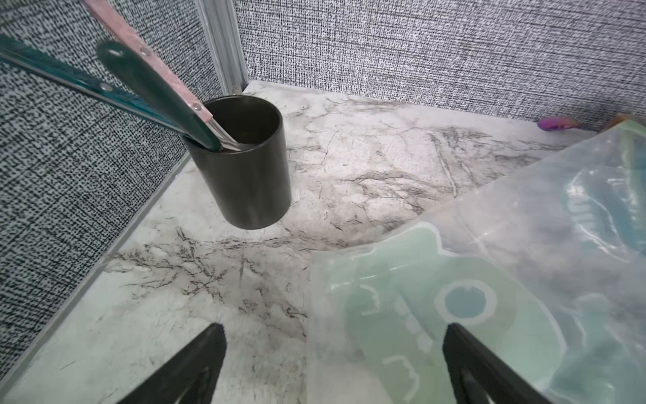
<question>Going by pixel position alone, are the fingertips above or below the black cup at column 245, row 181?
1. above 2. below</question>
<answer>2. below</answer>
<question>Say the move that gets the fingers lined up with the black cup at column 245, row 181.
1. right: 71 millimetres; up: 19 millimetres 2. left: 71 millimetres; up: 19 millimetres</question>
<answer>2. left: 71 millimetres; up: 19 millimetres</answer>
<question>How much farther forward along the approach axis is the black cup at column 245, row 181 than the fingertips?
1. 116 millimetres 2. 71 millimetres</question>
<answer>1. 116 millimetres</answer>
